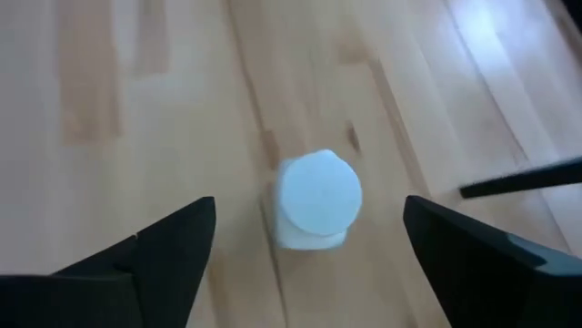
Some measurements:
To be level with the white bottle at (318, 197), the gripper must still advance 2 centimeters.
